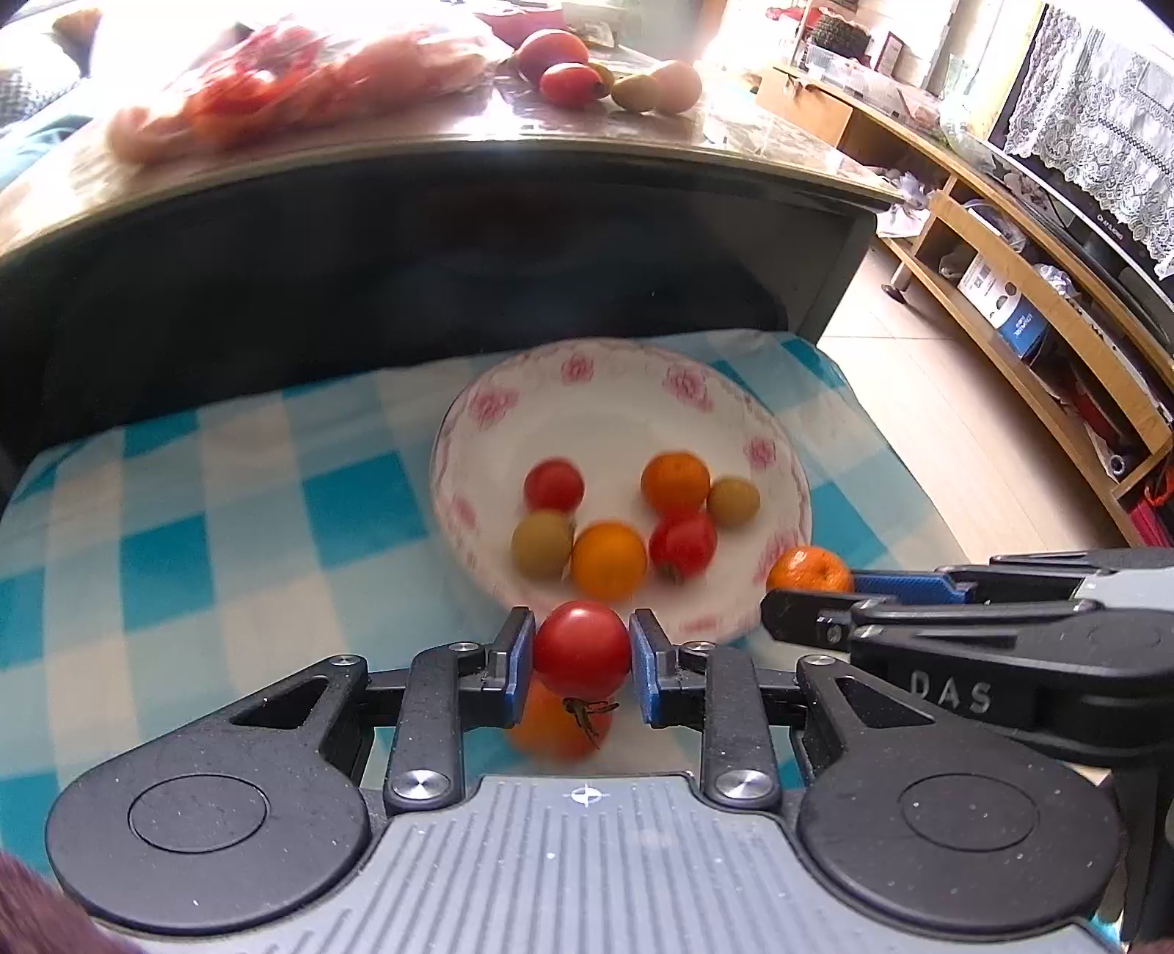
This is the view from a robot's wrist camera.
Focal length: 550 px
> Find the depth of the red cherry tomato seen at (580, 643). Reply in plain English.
0.139 m.
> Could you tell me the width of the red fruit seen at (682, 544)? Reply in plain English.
Looks like 0.031 m.
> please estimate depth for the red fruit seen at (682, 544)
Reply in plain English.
The camera is 0.232 m from the red fruit seen at (682, 544).
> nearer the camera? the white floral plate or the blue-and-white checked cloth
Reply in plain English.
The blue-and-white checked cloth, it seems.
